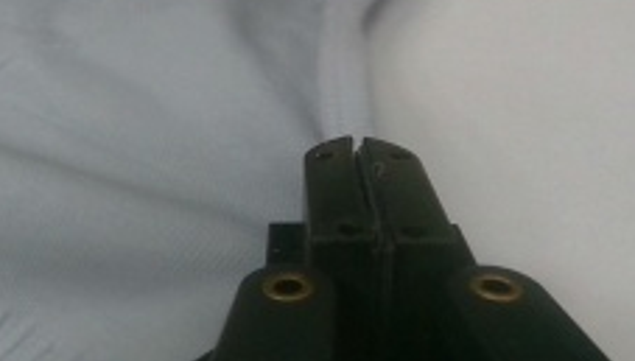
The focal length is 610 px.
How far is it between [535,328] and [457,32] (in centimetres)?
20.1

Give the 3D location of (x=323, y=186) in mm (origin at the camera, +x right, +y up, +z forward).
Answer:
(1, -1, 101)

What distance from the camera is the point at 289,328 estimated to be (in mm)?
67

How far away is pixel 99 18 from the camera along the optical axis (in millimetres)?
231

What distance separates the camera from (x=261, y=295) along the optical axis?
2.86 inches

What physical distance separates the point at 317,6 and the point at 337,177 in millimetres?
147

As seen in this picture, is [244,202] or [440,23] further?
[440,23]

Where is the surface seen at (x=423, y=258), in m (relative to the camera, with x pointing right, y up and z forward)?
(0.014, -0.010, 0.083)

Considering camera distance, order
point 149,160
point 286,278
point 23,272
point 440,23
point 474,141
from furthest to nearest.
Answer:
1. point 440,23
2. point 474,141
3. point 149,160
4. point 23,272
5. point 286,278

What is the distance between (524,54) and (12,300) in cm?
20.2

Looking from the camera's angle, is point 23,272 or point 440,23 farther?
point 440,23

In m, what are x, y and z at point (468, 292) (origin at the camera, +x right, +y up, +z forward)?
(0.018, -0.013, 0.073)

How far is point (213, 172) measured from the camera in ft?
0.644

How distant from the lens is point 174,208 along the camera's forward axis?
0.617ft

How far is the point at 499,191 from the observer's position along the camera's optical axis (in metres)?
0.207

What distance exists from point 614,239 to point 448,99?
0.243 ft

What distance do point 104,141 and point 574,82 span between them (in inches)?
6.86

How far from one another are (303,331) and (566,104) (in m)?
0.192

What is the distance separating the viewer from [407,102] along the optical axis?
228 mm

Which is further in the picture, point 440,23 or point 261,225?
point 440,23

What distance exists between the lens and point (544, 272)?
0.190 meters

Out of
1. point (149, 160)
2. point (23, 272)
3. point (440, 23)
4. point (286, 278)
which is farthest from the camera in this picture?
point (440, 23)

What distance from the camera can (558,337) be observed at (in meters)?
0.065
